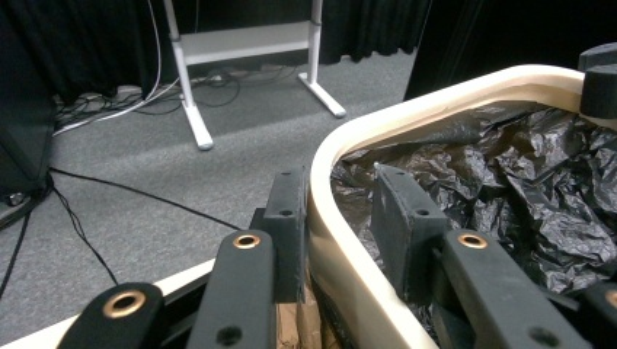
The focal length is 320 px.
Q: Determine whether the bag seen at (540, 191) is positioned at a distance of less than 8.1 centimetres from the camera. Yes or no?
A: No.
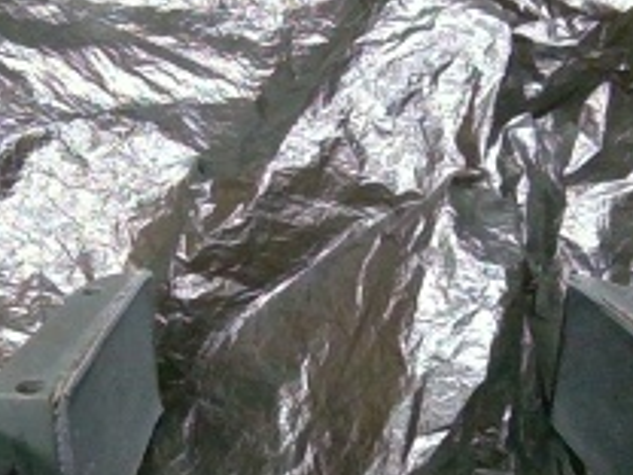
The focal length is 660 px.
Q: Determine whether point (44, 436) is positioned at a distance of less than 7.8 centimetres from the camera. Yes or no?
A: Yes.
